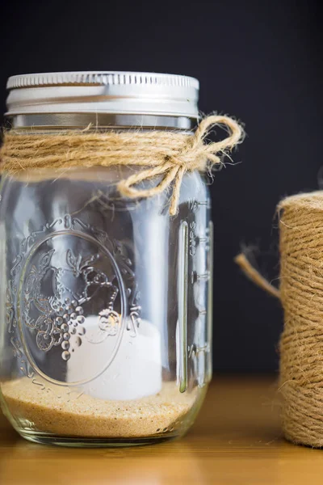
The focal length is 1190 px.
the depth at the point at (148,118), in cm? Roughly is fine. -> Somewhere near 45 centimeters.
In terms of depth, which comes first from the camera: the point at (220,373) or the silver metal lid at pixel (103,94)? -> The silver metal lid at pixel (103,94) is nearer the lens.
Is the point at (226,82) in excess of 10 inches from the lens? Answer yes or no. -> Yes.
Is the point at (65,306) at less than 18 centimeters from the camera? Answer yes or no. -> No.
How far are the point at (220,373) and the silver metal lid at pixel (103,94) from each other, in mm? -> ~214 millimeters
